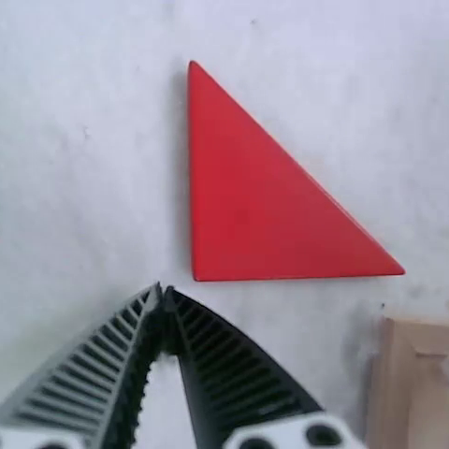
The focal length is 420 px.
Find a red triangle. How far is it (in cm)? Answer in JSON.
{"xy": [266, 224], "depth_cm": 12.7}
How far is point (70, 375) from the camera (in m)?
0.09
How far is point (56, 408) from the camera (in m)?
0.09
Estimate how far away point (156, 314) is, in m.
0.12
